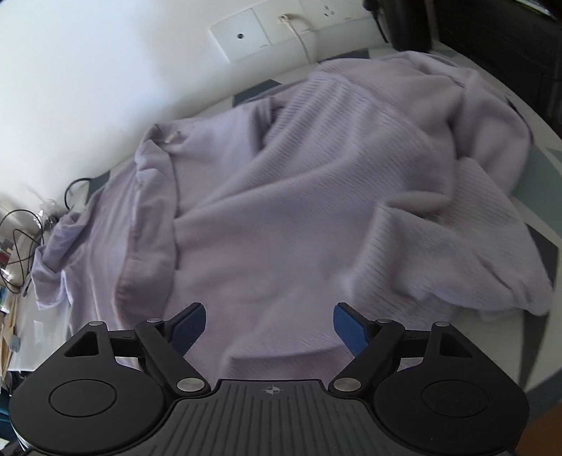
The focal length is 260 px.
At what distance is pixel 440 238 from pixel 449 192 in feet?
0.17

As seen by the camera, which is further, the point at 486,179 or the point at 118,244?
the point at 118,244

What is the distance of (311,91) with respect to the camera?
9.65 inches

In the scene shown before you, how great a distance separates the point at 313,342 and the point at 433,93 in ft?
0.77

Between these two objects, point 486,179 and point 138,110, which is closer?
point 486,179

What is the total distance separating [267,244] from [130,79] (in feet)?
1.59

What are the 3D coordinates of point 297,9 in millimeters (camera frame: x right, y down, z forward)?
(37, -414, 377)

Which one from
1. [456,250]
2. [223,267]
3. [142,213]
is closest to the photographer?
[456,250]

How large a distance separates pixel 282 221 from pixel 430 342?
188 mm

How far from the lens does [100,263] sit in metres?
0.34

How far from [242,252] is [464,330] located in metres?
0.20

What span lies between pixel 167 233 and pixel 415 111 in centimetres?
28.8

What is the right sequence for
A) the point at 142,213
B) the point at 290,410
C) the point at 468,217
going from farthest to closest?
the point at 142,213
the point at 468,217
the point at 290,410

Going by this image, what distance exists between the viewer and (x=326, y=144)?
0.23 meters

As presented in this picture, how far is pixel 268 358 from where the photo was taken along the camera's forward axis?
0.18 metres

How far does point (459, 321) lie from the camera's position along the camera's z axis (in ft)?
0.51

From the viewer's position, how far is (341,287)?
19.3cm

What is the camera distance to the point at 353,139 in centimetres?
20.6

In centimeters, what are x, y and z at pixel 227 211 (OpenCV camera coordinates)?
(-5.6, -1.7, 28.0)

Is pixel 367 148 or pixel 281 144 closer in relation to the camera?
pixel 367 148

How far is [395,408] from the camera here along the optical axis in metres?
0.04

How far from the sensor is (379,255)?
176mm

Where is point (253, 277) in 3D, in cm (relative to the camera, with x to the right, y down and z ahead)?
(-2.3, 4.3, 22.6)
